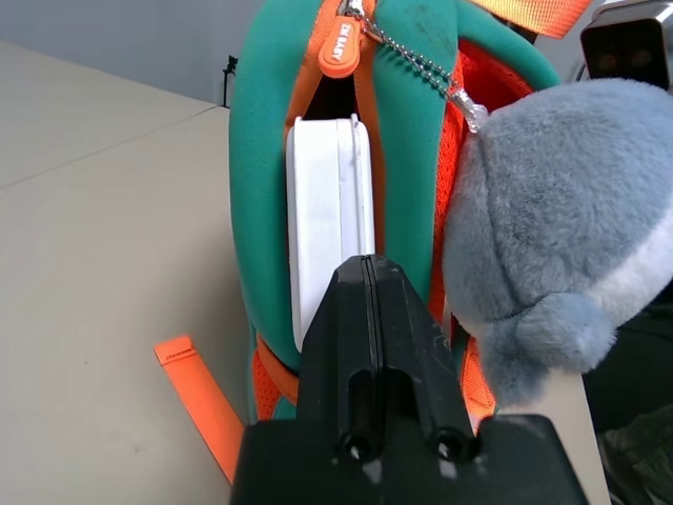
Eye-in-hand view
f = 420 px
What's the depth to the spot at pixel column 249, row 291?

Roughly 16 centimeters.

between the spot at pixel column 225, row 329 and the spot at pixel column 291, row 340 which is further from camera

The spot at pixel column 225, row 329.

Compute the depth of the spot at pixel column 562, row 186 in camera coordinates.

Roughly 11 centimeters.

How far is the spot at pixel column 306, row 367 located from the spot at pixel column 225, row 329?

Roughly 25 centimeters.

